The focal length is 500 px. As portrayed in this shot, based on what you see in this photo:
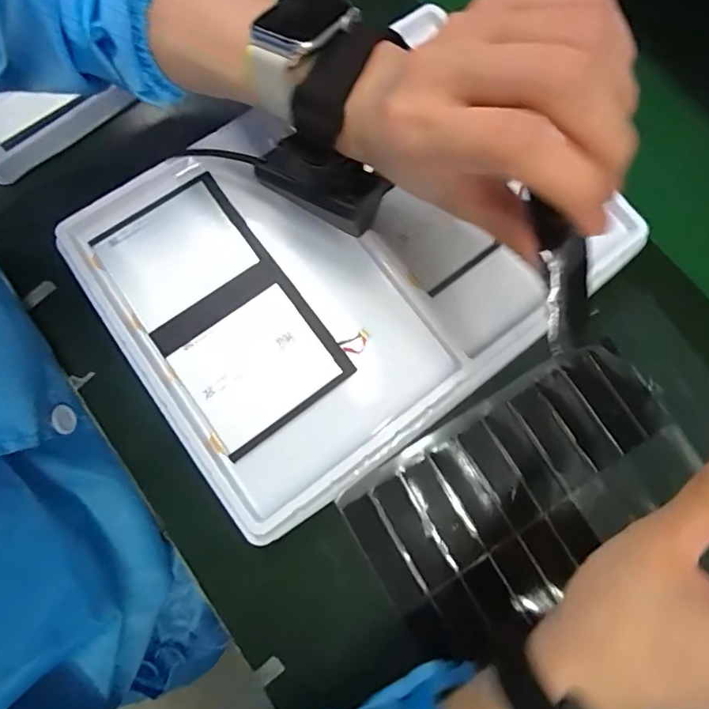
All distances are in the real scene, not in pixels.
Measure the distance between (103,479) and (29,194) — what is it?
0.731ft

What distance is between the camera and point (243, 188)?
1.144 ft

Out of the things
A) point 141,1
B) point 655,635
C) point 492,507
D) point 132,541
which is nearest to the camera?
point 655,635

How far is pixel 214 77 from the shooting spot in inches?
10.25

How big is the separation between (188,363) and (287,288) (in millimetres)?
77

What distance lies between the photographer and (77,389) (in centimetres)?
35.9

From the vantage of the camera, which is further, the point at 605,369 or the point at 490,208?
the point at 605,369

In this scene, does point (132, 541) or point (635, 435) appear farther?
point (132, 541)

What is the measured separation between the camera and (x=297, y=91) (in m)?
0.234

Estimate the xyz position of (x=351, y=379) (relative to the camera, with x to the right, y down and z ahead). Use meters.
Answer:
(-0.001, 0.014, 0.316)

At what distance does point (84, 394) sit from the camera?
35.7 centimetres

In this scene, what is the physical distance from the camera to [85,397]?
0.357 metres

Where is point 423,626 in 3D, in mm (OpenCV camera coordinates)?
(43, 160, 312)

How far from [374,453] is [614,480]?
16.2 centimetres

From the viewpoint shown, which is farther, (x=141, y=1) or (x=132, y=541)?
(x=132, y=541)

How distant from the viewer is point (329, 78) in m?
0.231

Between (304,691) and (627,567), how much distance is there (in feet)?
0.677

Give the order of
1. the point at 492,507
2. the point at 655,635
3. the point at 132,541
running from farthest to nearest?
the point at 132,541
the point at 492,507
the point at 655,635

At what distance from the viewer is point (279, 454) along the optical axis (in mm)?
310

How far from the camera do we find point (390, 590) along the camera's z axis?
0.320 m

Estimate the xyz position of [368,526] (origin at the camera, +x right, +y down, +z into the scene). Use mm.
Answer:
(11, 107, 330)

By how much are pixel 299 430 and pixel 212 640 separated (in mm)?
218

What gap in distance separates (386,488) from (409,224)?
0.176 meters
